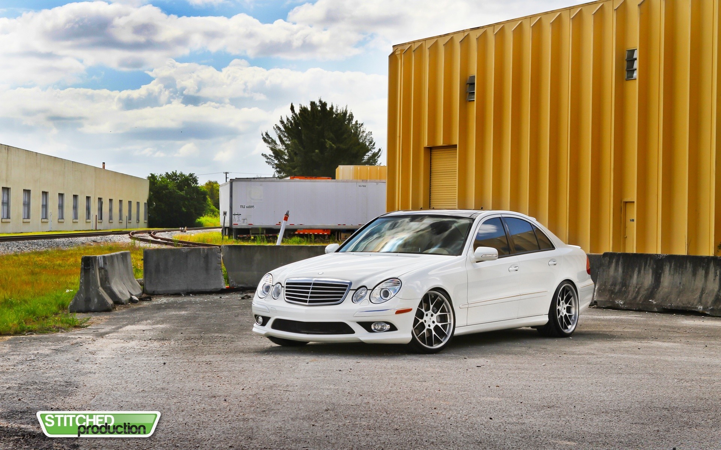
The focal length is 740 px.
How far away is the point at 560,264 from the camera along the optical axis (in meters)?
8.79

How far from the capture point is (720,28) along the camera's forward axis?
15984 millimetres

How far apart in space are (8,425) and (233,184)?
3270cm

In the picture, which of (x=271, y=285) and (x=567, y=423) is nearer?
(x=567, y=423)

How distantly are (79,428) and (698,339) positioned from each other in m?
6.99

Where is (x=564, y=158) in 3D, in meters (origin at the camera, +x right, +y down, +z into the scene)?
(5.13, -1.69, 18.69)

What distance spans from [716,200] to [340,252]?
10908 millimetres

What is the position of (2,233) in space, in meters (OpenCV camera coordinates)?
(-21.41, 0.53, 44.50)

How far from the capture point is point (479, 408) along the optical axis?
4.99m

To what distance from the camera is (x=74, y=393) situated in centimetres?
539

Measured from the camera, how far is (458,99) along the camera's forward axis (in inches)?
822

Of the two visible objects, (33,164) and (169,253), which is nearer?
(169,253)

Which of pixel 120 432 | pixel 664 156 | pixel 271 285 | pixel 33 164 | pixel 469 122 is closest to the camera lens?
pixel 120 432

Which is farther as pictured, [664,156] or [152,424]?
[664,156]

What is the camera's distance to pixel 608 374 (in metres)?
6.26

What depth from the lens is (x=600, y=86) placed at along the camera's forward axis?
17922 mm

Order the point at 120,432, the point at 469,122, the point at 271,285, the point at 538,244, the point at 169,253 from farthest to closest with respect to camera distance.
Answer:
the point at 469,122 > the point at 169,253 > the point at 538,244 > the point at 271,285 > the point at 120,432

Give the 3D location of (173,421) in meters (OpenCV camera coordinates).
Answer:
(-1.16, 1.23, 4.62)

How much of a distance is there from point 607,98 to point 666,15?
7.29ft

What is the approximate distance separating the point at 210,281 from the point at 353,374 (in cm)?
831

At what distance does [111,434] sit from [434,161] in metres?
18.3

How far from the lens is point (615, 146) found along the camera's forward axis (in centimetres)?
1753

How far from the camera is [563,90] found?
61.1 ft
